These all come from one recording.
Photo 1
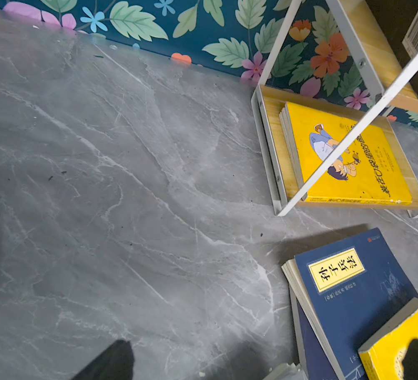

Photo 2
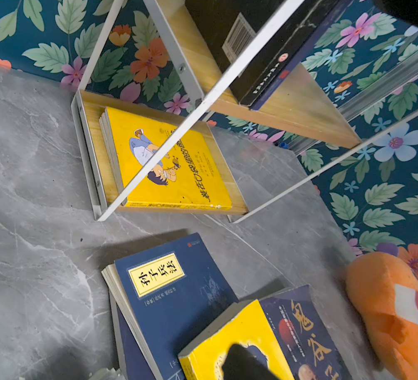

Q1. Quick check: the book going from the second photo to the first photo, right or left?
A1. Right

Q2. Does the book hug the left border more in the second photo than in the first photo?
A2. Yes

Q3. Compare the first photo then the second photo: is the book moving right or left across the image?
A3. Left

